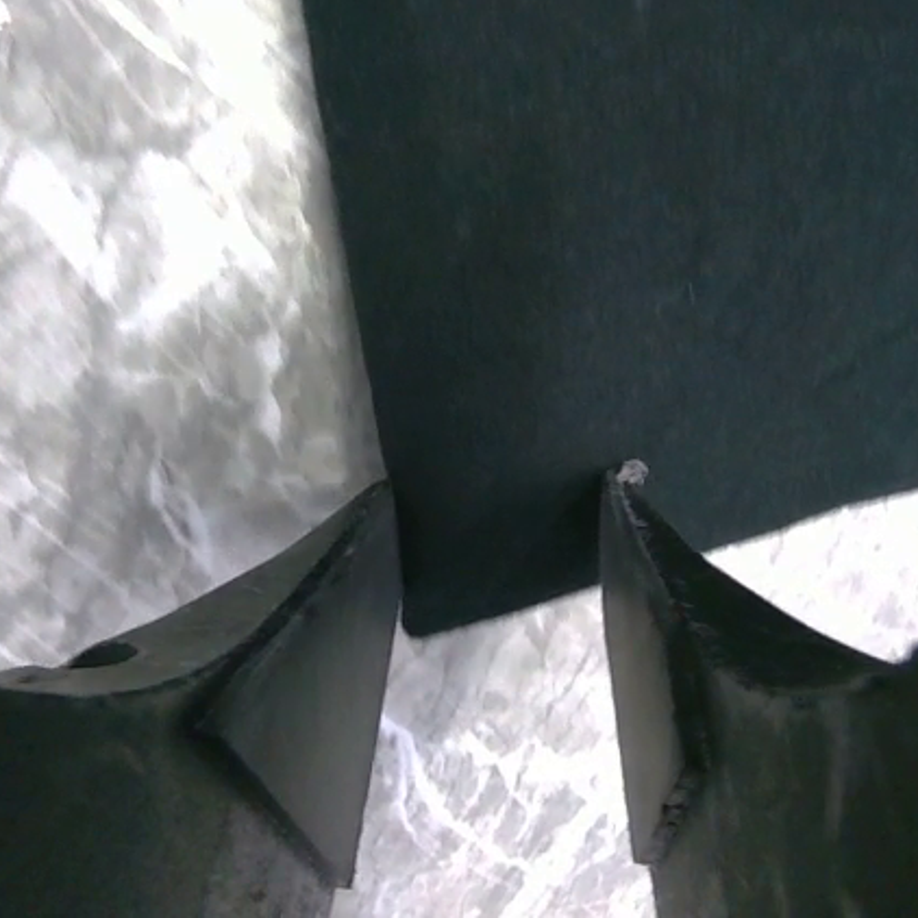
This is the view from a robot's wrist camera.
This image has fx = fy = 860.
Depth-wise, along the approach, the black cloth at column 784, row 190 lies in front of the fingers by 4.2 cm.
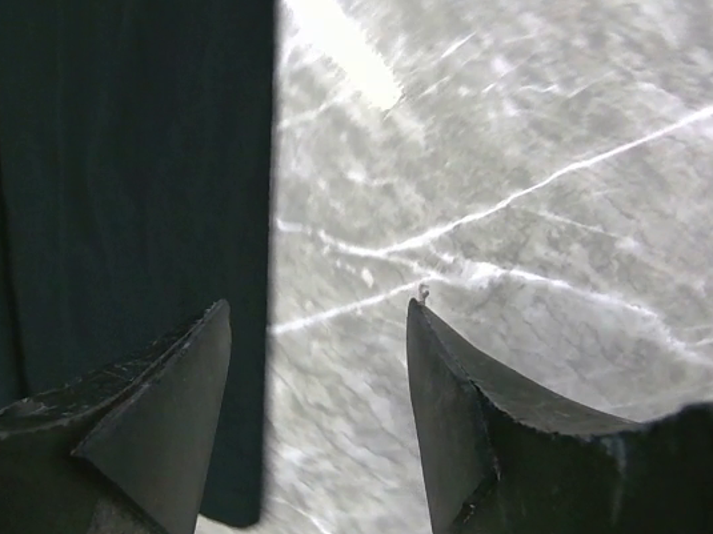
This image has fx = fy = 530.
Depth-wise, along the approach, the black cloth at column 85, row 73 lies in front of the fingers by 16.4 cm.
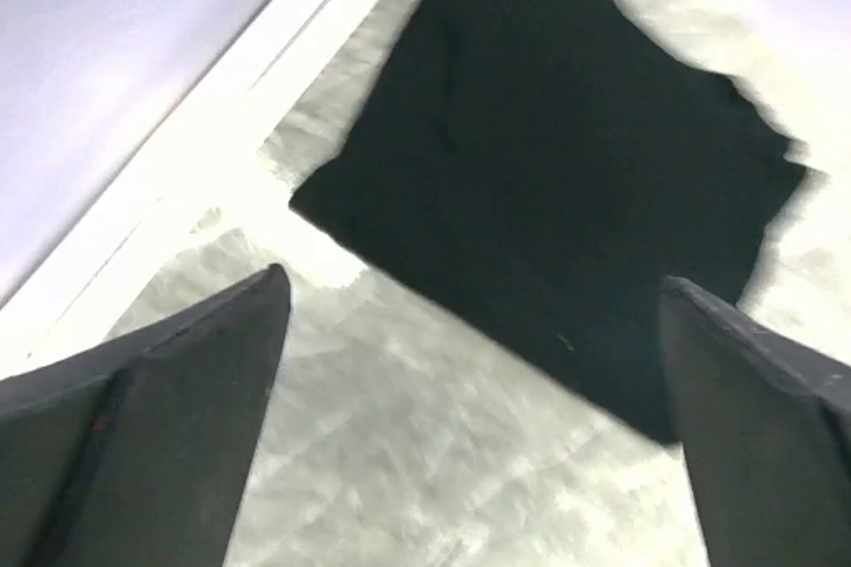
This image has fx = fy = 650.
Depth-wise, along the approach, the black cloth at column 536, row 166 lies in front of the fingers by 20.4 cm.
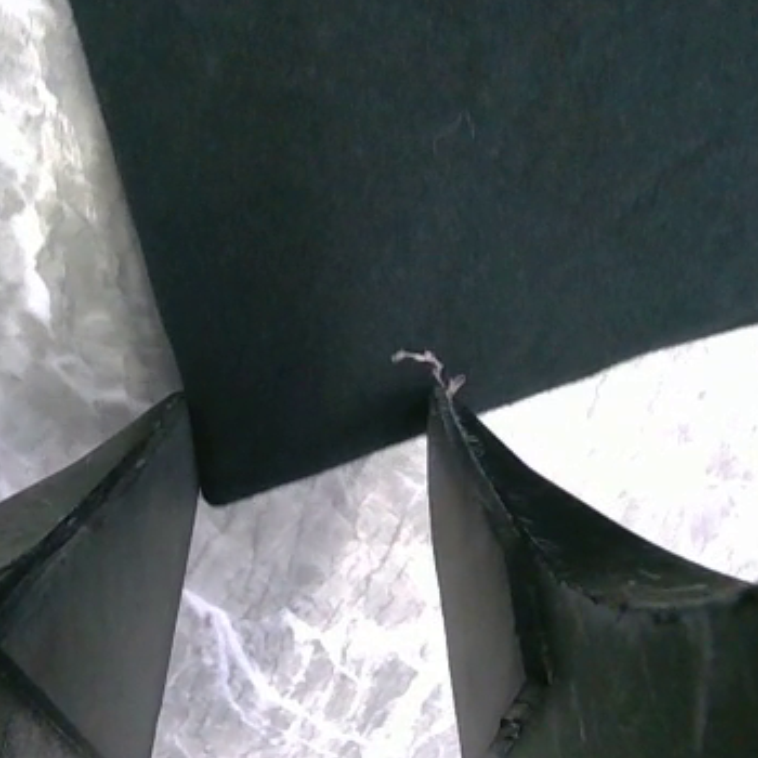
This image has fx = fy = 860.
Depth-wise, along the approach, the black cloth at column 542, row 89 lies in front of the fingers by 4.1 cm.
